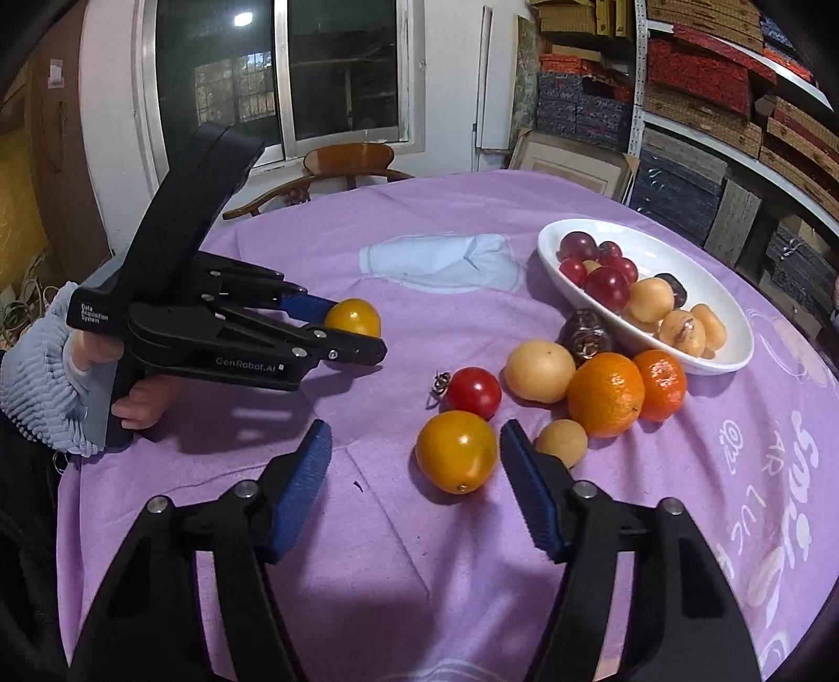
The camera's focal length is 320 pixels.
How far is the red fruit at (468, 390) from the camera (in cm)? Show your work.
Real size: about 3.0 cm
Edges: (448, 385), (501, 399)
Size in pixels = sqrt((501 - 448)^2 + (399 - 385)^2) = 55 px
Depth = focal length * real size / size in pixels = 320 * 3.0 / 55 = 17.5 cm
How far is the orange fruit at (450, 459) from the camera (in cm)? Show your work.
Real size: about 3.8 cm
Edges: (432, 484), (482, 417)
Size in pixels = sqrt((482 - 432)^2 + (484 - 417)^2) = 84 px
Depth = focal length * real size / size in pixels = 320 * 3.8 / 84 = 14.5 cm
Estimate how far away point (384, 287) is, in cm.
27.8
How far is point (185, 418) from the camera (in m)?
0.173
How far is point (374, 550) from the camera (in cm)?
12.6
